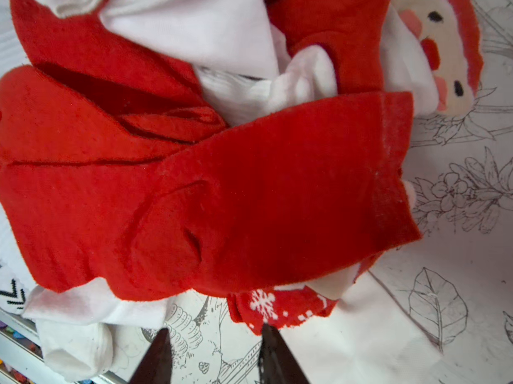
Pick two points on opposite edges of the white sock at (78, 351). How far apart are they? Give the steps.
True size ≈ 5.7 cm
Edge pixels: (41, 349), (112, 353)
Apparent size = √((112 − 41)² + (353 − 349)²) = 71 px
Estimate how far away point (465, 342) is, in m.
0.175
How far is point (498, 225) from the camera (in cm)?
16.9
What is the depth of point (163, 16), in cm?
12.1
